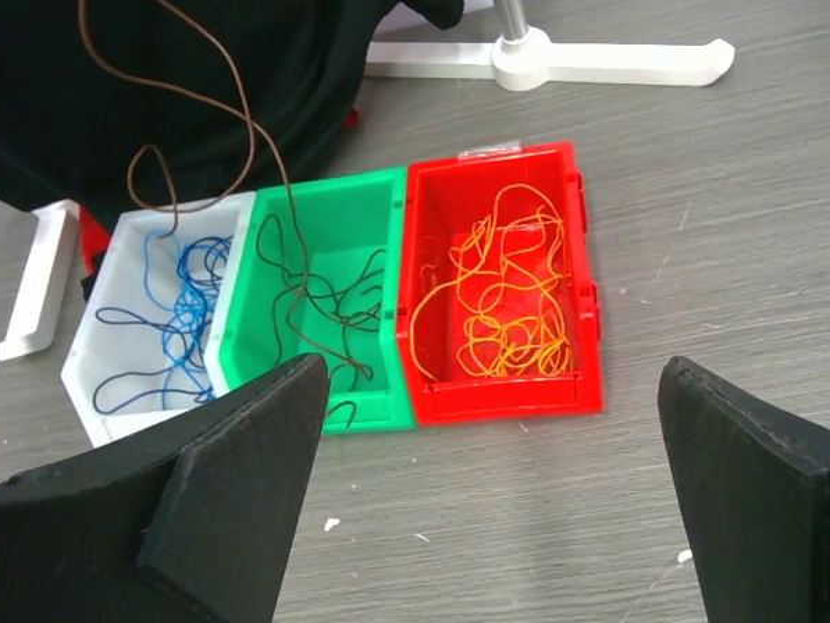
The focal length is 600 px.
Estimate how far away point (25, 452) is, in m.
0.48
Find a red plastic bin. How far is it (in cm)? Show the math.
Location: (456, 184)
Edges: (485, 156), (504, 417)
Apparent size = sqrt((504 - 485)**2 + (417 - 156)**2) = 262 px
Actual size ~ 18.1 cm
Distance = focal length * actual size / apparent size = 600 * 18.1 / 262 = 41.5 cm
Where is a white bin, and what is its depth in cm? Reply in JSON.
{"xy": [116, 348], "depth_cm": 44.2}
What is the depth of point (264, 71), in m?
0.49
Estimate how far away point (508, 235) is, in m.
0.48
